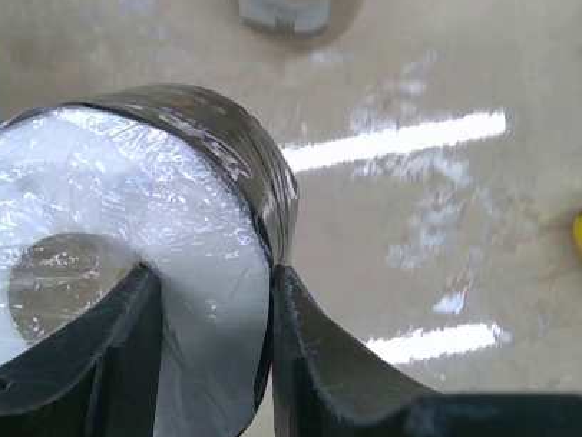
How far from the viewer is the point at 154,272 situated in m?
0.129

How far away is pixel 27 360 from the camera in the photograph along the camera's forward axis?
81mm

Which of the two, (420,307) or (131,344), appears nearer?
(131,344)

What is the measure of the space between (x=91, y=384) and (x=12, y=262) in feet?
0.226

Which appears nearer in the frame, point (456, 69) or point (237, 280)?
point (237, 280)

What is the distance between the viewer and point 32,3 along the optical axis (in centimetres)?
41.8

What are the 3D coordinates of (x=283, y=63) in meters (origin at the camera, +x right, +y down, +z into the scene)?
(-0.006, -0.122, 0.432)

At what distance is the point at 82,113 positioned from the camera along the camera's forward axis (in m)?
0.119

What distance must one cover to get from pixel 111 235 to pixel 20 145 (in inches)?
1.15

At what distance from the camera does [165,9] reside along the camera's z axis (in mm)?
426

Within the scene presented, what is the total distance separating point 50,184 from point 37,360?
5.3 centimetres

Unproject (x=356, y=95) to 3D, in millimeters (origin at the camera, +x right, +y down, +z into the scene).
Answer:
(50, -97, 436)

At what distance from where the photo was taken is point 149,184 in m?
0.121

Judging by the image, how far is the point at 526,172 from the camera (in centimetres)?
44.5

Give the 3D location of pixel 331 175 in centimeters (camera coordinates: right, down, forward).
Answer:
(3.1, -3.4, 43.3)

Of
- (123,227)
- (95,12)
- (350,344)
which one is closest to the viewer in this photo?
(350,344)

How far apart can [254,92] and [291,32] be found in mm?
57

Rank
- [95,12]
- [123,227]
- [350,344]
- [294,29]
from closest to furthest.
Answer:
[350,344] < [123,227] < [294,29] < [95,12]

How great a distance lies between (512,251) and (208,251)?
1.210 feet

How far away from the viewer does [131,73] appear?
42.3 centimetres

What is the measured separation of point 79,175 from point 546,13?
0.441 m

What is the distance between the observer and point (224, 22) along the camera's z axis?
430mm
